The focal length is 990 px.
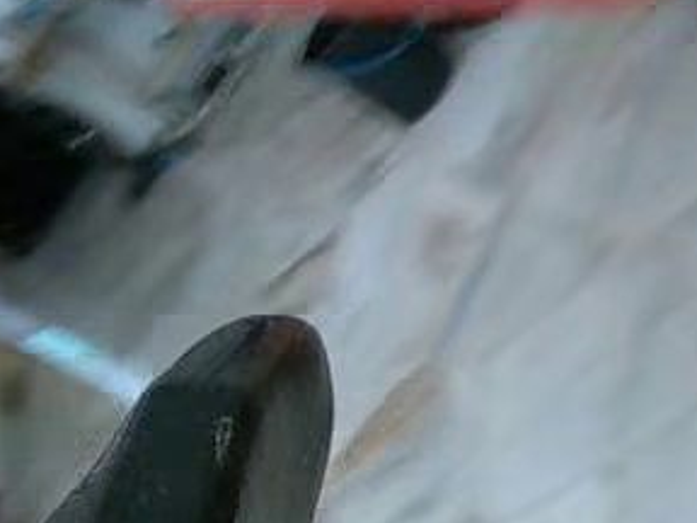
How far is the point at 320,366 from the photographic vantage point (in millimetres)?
101

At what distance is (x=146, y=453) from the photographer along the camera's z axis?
0.228 feet

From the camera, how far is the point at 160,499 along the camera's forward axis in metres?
0.065

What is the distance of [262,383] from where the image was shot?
8.0 centimetres
